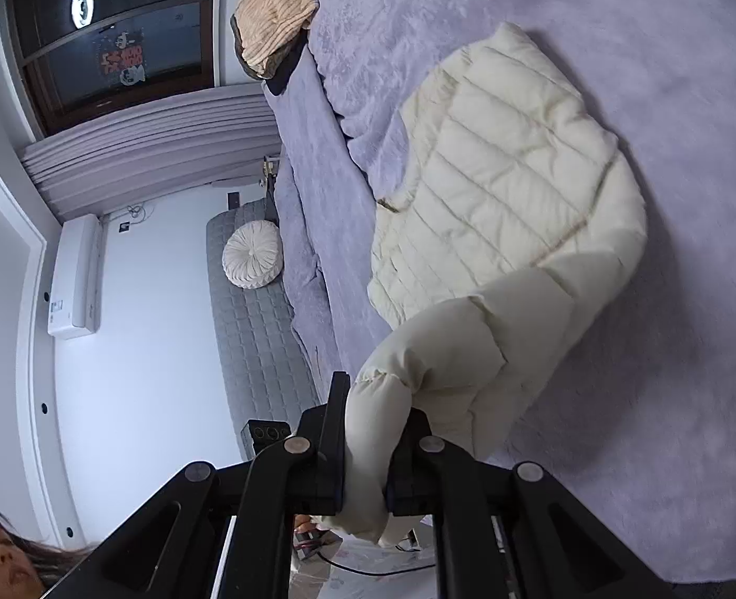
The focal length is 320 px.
The grey quilted bench — depth?
Estimated at 157 centimetres.
What's the distance to the round white cushion from the camera position?
157 centimetres or so.
